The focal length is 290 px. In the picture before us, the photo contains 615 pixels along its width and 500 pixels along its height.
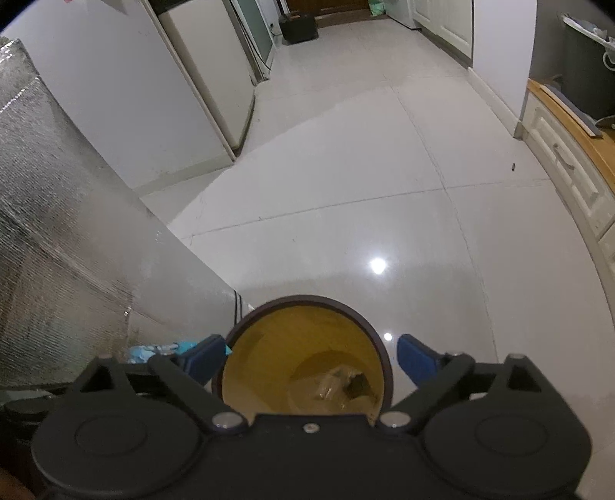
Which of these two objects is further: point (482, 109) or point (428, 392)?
point (482, 109)

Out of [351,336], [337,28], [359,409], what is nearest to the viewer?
[351,336]

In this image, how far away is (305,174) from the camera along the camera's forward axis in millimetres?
885

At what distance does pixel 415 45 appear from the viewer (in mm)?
1271

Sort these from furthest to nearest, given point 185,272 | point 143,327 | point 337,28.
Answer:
point 337,28, point 185,272, point 143,327

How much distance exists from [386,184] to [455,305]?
1.323ft

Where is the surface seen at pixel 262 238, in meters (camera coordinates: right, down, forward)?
(-0.149, -0.082, 0.804)

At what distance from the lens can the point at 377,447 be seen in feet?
0.156

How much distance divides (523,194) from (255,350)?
82.9 centimetres

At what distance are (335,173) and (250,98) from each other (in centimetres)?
67.6

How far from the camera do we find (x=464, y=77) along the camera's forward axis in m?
1.007

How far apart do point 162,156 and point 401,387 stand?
108.6cm

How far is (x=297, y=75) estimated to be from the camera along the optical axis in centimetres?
129.1

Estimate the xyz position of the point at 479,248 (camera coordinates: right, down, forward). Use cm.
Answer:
(41.5, -4.8, 63.5)

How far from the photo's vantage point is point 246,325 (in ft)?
1.335

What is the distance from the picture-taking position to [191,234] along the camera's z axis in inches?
34.83

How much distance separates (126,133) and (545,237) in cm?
140.0

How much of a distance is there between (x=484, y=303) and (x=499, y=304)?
4.1 cm

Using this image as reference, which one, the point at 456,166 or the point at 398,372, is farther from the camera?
the point at 456,166

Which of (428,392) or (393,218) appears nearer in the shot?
(428,392)

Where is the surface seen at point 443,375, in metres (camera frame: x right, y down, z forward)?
(0.038, 0.032, 0.075)

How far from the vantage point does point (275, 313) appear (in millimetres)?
422

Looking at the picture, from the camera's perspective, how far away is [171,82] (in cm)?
67.1
